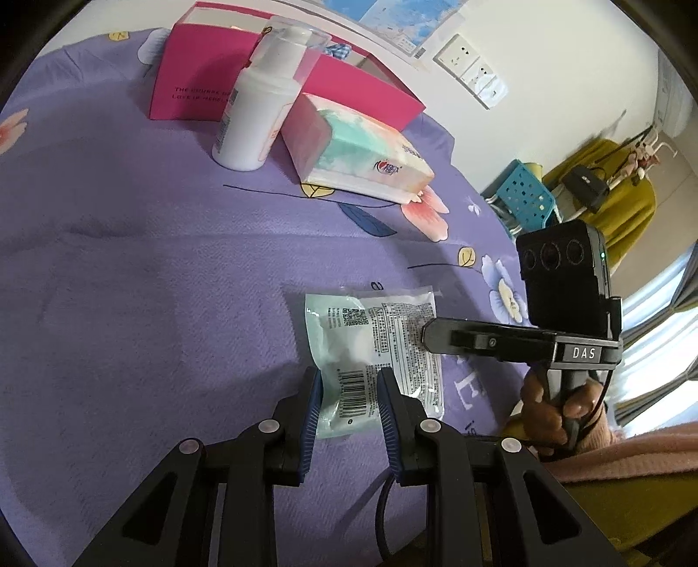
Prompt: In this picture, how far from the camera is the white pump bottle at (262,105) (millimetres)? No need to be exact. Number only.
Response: 126

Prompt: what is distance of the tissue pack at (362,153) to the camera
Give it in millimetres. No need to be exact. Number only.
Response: 178

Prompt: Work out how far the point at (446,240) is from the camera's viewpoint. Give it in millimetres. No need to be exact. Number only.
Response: 284

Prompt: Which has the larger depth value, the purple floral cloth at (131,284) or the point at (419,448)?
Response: purple floral cloth at (131,284)

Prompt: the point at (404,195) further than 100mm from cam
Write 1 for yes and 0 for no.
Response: 1

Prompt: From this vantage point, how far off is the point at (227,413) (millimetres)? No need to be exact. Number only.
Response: 97

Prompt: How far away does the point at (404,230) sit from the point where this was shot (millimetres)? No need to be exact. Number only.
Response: 241

